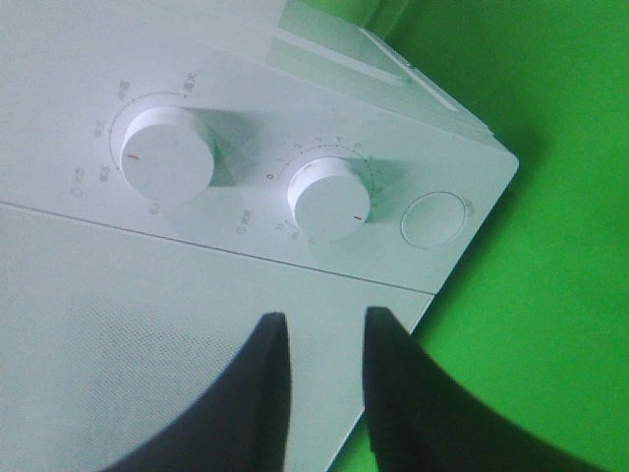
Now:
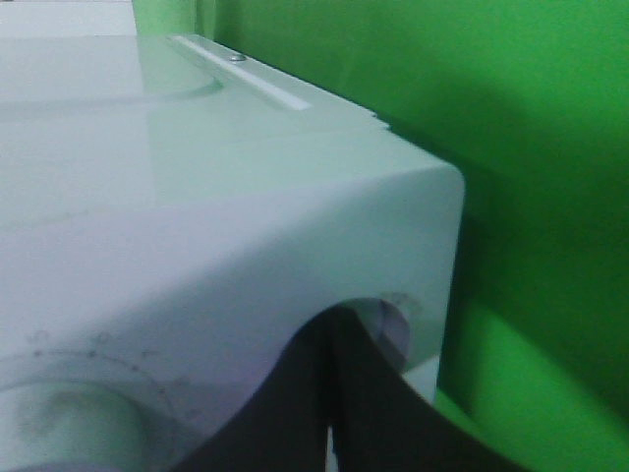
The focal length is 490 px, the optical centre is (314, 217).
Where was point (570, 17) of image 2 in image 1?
[585, 117]
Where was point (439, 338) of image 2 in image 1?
[473, 231]
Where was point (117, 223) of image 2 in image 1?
[401, 121]
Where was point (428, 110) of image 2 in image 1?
[510, 134]
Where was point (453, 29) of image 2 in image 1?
[538, 102]
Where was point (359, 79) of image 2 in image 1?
[479, 105]
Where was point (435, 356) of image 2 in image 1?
[468, 239]
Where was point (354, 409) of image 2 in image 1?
on the gripper
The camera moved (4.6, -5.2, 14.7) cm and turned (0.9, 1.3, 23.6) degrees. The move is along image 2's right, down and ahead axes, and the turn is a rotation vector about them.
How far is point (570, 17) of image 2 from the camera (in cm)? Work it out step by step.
Same point in image 1: (585, 117)
Lens distortion: small
Corrected for the turn = (585, 117) rotated by (-0.9, -1.3, -23.6) degrees = (510, 30)
Parallax in x = 510 − 570 = -60 px
Pixels from centre = 510 − 314 = 196 px
Depth = (focal length × move right − pixels from centre × move ahead) ÷ parallax = (490 × 4.6 − 196 × 14.7) ÷ (-60) = (2254 − 2881.2) ÷ (-60) = -627.2 ÷ (-60) = 10.5 cm
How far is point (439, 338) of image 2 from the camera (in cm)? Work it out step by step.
Same point in image 1: (473, 231)
Lens distortion: small
Corrected for the turn = (473, 231) rotated by (-0.9, -1.3, -23.6) degrees = (455, 176)
Parallax in y = 176 − 338 = -162 px
Pixels from centre = 176 − 217 = -41 px
Depth = (focal length × move down − pixels from centre × move ahead) ÷ parallax = (490 × (-5.2) − (-41) × 14.7) ÷ (-162) = (-2548 − (-602.7)) ÷ (-162) = -1945.3 ÷ (-162) = 12.0 cm
